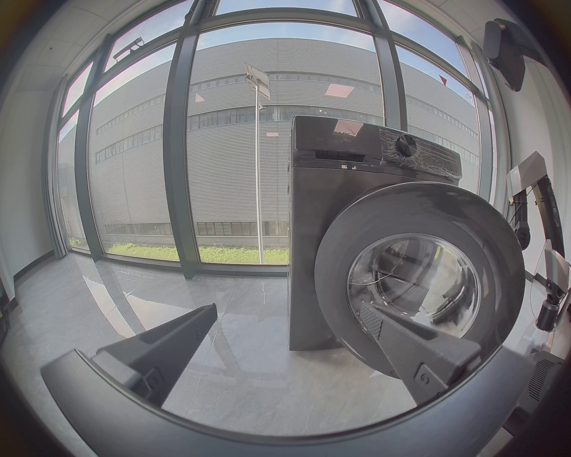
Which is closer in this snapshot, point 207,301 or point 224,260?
point 207,301

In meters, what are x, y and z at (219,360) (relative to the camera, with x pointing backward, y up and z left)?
(-0.476, -0.530, 0.259)

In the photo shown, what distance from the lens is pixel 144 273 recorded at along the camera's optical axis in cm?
97.2

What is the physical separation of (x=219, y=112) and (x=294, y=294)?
1.073 metres

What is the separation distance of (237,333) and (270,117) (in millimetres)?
1169

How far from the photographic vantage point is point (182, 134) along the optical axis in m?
0.793

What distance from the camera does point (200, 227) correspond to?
3.337 ft

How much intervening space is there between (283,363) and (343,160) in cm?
71.0

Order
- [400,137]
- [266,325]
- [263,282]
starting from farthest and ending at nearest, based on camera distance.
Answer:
[263,282] → [266,325] → [400,137]

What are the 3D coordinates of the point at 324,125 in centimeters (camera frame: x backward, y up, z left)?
(-28.9, 22.1, -8.6)

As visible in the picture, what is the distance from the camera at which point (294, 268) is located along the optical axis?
0.397 metres

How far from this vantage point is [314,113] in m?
0.788

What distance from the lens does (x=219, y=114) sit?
78.8 centimetres

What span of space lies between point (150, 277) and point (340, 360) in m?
1.346

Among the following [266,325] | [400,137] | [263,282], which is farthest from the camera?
[263,282]

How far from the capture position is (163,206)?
95.3 cm

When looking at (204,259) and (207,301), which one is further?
(204,259)

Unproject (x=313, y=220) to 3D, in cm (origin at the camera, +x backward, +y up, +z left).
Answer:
(-35.5, 2.0, -6.7)

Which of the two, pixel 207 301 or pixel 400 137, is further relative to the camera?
pixel 207 301

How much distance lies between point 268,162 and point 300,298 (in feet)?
2.531

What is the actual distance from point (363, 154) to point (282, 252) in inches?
34.07

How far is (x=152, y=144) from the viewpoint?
0.809m

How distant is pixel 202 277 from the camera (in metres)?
1.020
